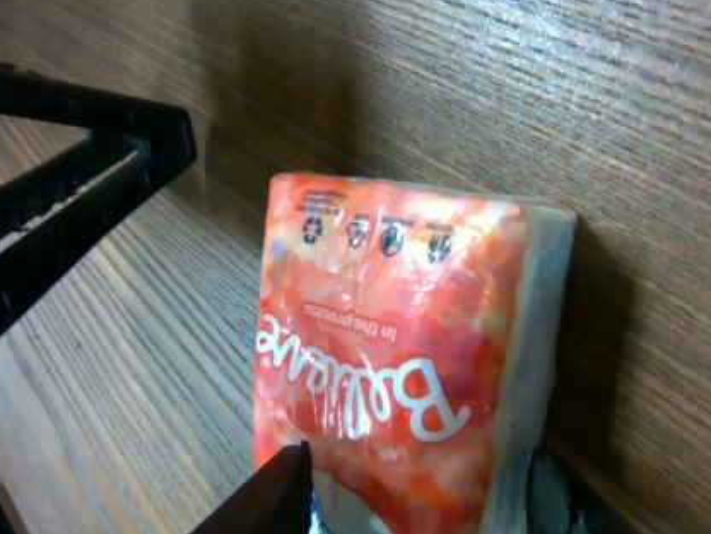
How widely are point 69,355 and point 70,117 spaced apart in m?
0.15

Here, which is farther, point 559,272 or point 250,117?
point 250,117

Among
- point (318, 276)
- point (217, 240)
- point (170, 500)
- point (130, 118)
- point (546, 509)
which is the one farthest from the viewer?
point (170, 500)

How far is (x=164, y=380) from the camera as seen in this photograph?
0.649 feet

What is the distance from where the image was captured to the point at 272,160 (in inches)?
5.83

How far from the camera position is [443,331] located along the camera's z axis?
0.08 metres

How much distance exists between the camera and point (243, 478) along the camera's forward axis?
0.17 m

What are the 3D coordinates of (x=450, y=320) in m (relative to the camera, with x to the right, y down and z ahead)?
(0.014, 0.008, 0.082)

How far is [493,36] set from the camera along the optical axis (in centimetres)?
10.2

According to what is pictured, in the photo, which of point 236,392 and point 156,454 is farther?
point 156,454

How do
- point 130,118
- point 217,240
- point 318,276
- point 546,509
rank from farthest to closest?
point 217,240 → point 130,118 → point 318,276 → point 546,509

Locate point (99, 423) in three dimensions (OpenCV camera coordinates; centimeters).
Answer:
(-10.3, 6.4, 23.7)

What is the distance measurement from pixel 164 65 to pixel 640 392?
0.16m

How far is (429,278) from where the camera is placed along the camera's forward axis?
0.271 ft

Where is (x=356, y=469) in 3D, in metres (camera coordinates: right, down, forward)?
(0.000, 0.033, 0.092)

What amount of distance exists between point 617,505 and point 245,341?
0.11 metres

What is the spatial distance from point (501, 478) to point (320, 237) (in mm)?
50

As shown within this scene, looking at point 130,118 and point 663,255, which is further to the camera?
point 130,118

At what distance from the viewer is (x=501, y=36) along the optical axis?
0.10 meters

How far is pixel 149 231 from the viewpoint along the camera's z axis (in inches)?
7.68

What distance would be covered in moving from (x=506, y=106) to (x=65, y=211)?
0.11 metres

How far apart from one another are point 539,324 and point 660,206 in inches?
1.08

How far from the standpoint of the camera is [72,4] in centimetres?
21.8
